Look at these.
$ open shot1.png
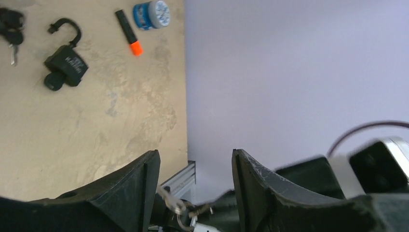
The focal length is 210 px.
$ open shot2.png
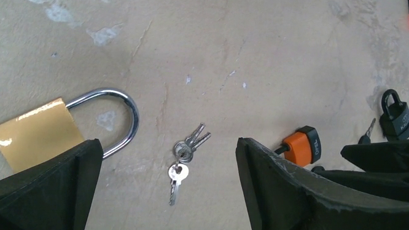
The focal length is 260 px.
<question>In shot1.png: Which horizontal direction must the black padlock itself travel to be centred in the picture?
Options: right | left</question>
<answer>right</answer>
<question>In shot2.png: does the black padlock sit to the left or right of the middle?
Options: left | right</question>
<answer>right</answer>
